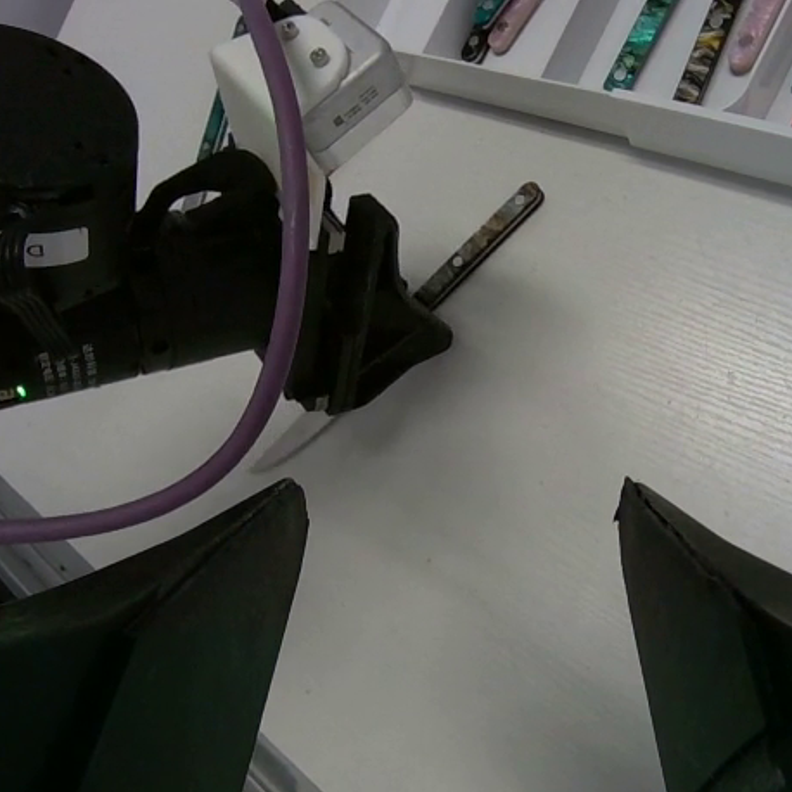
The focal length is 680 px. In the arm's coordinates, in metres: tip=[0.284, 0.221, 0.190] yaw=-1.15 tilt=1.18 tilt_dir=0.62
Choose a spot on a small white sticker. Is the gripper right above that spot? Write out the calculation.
Small white sticker: pixel (44, 249)
Where the gripper would land: (645, 548)
Gap right in the picture ≈ -0.111 m
Gap up in the picture ≈ 0.068 m
Picture right, in the arm's axes = (cos(yaw), sin(yaw)) = (cos(-1.15), sin(-1.15)) = (0.408, -0.913)
Picture up, in the arm's axes = (-sin(yaw), cos(yaw)) = (0.913, 0.408)
Move = gap right × picture right + gap up × picture up = -0.111 × (0.408, -0.913) + 0.068 × (0.913, 0.408) = (0.017, 0.129) m
Target = tip + move = (0.284, 0.221) + (0.017, 0.129) = (0.301, 0.350) m
Distance to move = √(0.017² + 0.129²) = 0.130 m
Lined up (within 0.02 m)? 0.130 ≥ 0.02, so no
